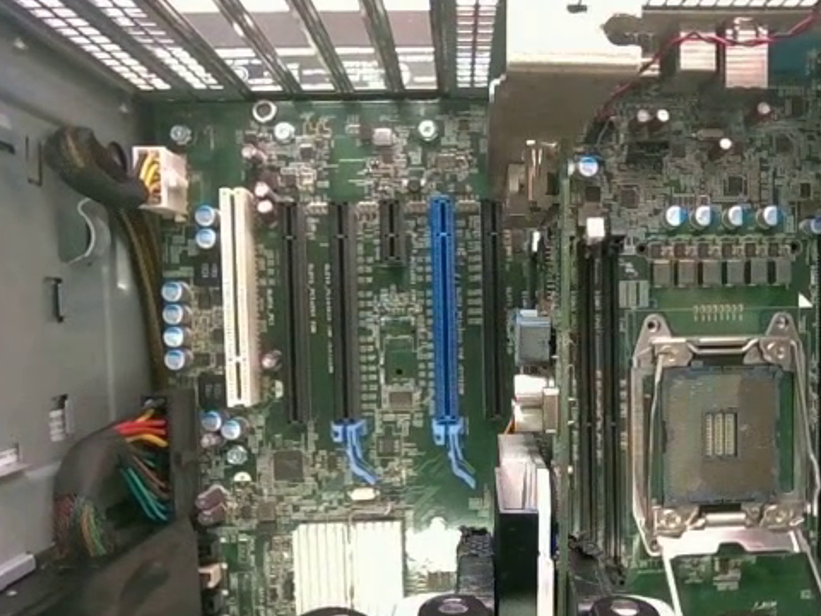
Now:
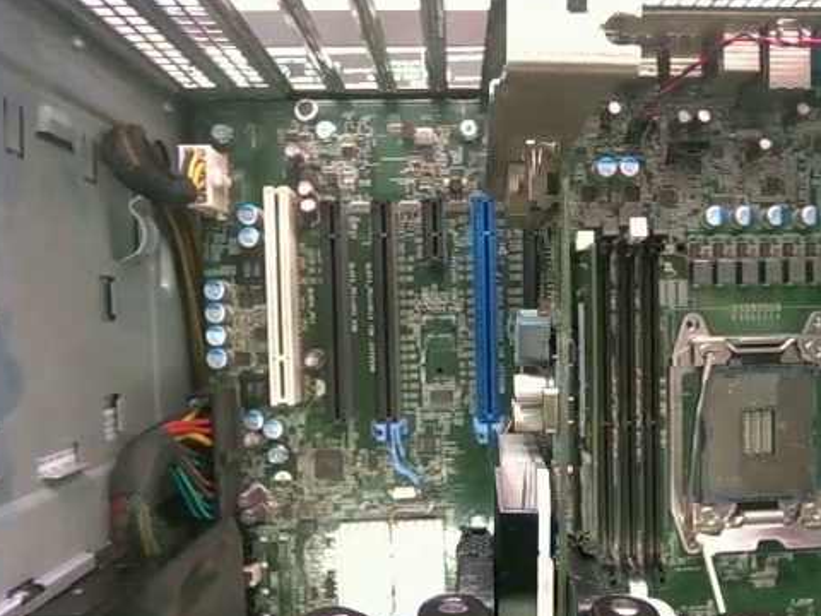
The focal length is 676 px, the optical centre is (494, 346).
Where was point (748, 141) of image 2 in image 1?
[709, 140]
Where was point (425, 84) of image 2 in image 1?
[382, 85]
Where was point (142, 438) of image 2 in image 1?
[91, 439]
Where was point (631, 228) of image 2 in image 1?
[589, 229]
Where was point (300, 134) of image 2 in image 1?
[258, 135]
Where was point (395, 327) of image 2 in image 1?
[354, 329]
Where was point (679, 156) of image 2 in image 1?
[640, 156]
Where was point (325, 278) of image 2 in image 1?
[283, 279]
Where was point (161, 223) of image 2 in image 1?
[116, 224]
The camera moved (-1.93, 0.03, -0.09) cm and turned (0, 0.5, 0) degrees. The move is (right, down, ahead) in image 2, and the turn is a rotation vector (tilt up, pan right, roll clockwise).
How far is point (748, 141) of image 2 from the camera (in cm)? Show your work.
In image 1: (709, 140)
Lens distortion: small
Corrected for the turn = (709, 140) rotated by (0, -0.5, 0) degrees = (703, 141)
Disparity in x = 703 - 748 = -45 px
Pixels from centre = 703 - 494 = 209 px
Depth = (focal length * move right - pixels from centre * move ahead) / disparity = (676 * (-1.93) - 209 * (-0.09)) / (-45) = (-1304.68 - (-18.81)) / (-45) = -1285.87 / (-45) = 28.6 cm
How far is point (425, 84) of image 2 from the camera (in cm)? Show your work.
In image 1: (382, 85)
Lens distortion: small
Corrected for the turn = (382, 85) rotated by (0, -0.5, 0) degrees = (376, 85)
Disparity in x = 376 - 425 = -49 px
Pixels from centre = 376 - 494 = -118 px
Depth = (focal length * move right - pixels from centre * move ahead) / disparity = (676 * (-1.93) - (-118) * (-0.09)) / (-49) = (-1304.68 - 10.62) / (-49) = -1315.3 / (-49) = 26.8 cm
